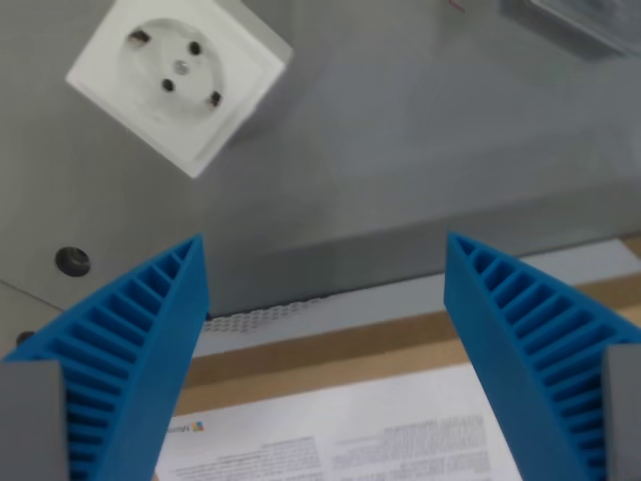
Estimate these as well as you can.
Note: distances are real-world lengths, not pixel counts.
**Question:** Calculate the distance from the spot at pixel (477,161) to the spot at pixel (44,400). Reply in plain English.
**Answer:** The segment joining the spot at pixel (477,161) and the spot at pixel (44,400) has a length of 24.2 cm.

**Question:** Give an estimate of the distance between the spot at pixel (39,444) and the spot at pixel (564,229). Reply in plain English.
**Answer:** Measured in 3D, the distance from the spot at pixel (39,444) to the spot at pixel (564,229) is 27.6 cm.

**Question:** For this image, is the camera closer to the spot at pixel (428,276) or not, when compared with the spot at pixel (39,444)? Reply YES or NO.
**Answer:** NO

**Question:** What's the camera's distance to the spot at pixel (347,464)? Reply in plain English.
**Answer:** From where the picture was taken, the spot at pixel (347,464) is about 29.3 cm away.

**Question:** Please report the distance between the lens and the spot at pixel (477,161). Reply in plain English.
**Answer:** The depth of the spot at pixel (477,161) is 29.2 cm.

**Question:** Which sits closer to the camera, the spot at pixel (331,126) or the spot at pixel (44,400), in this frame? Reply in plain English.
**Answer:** Of the spot at pixel (331,126) and the spot at pixel (44,400), the one in front from the camera's view is the spot at pixel (44,400).

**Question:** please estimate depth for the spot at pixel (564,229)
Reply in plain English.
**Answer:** Looking through the camera, the spot at pixel (564,229) is about 30.6 cm away.

